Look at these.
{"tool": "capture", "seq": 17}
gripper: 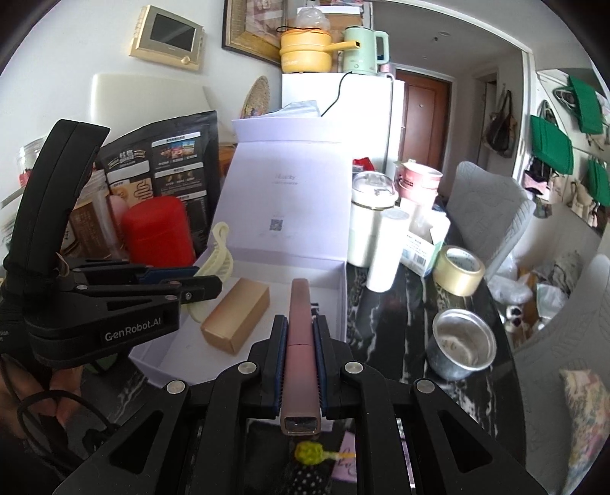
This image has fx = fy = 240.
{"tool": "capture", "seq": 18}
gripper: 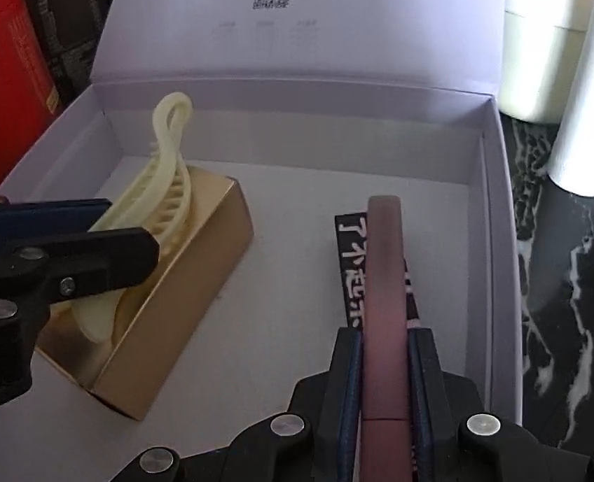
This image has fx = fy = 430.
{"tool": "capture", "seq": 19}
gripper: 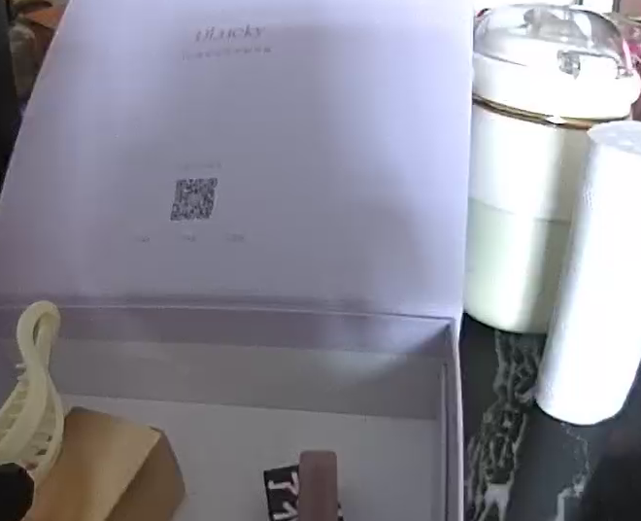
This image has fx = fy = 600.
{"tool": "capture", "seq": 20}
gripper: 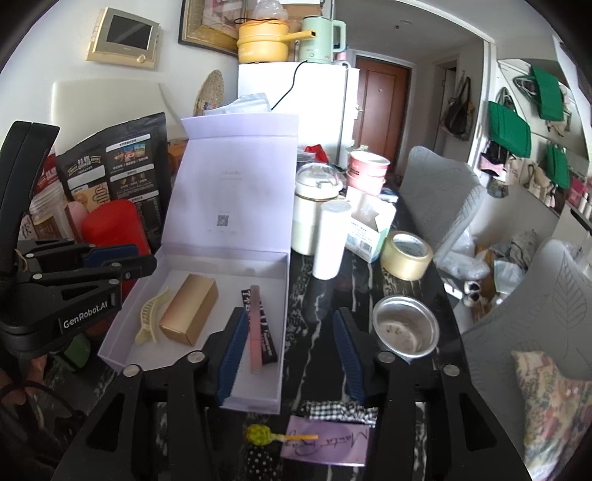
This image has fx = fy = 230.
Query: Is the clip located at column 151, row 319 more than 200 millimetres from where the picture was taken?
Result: Yep
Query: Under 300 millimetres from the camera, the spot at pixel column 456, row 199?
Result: Nope
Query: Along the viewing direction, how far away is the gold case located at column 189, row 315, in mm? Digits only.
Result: 266
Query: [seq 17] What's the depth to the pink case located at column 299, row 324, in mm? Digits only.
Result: 118
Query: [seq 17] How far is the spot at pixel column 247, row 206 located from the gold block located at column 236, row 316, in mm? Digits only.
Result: 188
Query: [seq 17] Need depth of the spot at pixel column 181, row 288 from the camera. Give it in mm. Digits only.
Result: 136
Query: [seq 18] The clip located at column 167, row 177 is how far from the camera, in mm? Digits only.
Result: 156
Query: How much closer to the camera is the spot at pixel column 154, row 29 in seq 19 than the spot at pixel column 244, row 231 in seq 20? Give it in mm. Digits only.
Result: 64
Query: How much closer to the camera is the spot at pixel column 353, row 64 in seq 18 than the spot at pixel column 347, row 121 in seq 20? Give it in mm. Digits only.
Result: 642
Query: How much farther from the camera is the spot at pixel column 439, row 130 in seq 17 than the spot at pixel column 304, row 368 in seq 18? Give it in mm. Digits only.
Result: 2590
